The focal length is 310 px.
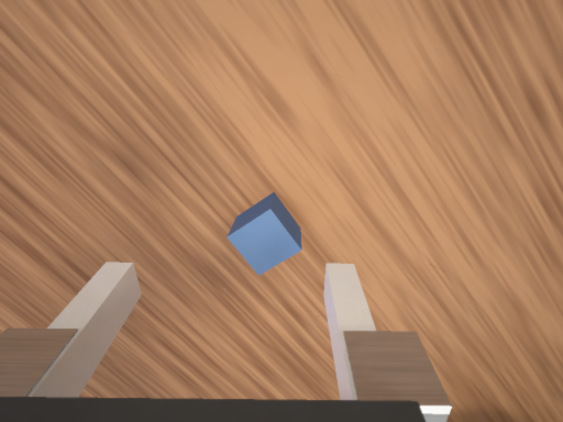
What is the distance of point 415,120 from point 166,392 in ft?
0.97

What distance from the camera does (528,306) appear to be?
228 millimetres

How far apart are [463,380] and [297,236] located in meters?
0.20

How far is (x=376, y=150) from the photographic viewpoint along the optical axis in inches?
7.55

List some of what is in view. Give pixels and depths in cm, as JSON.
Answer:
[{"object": "cube", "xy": [266, 234], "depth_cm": 18.1}]

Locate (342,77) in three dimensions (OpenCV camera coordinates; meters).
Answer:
(0.035, -0.077, 0.178)

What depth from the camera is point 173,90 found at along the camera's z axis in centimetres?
18.4

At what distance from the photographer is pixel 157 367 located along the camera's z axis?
26.6 centimetres

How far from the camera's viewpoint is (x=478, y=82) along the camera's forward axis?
17.6cm

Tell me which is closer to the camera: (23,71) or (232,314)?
(23,71)

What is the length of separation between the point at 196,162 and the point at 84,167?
0.247 ft

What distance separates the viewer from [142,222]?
0.22 meters

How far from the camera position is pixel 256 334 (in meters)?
0.25

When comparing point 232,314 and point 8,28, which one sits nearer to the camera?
point 8,28

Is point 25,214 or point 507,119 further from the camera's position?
point 25,214

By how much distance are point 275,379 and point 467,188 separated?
0.696 ft

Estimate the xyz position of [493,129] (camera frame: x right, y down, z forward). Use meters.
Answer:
(0.126, -0.049, 0.185)

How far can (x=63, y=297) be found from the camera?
0.24 metres
